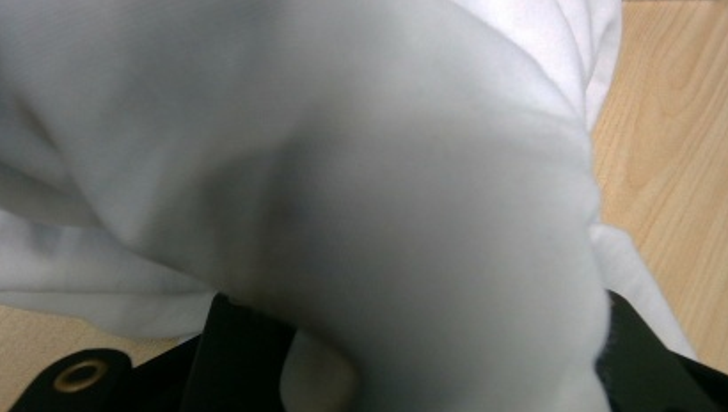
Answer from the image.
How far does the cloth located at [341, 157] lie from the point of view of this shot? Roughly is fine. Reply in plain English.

Seen from the camera, the cloth located at [341, 157] lies at a depth of 61 mm.

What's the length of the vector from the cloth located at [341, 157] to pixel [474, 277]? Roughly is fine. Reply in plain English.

Pixel [474, 277] lies at a distance from the cloth located at [341, 157] of about 28 mm.

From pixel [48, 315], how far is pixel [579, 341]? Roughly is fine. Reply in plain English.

The segment joining pixel [48, 315] and pixel [579, 341] has a length of 117 mm.

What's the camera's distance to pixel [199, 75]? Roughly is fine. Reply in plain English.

The distance from the camera to pixel [199, 75] is 64 mm.

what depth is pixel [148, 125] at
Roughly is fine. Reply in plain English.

The distance from the camera to pixel [148, 125] comes out to 67 mm.

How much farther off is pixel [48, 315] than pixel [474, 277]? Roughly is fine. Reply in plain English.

Compared with pixel [474, 277], pixel [48, 315] is farther from the lens by 36 mm.

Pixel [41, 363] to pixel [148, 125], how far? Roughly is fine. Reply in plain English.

As the crow flies, pixel [41, 363] to pixel [148, 125] is 77 mm.

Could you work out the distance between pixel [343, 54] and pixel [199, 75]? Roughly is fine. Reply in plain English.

Measured in 3D, the distance from pixel [343, 54] to pixel [199, 75] is 24 mm.

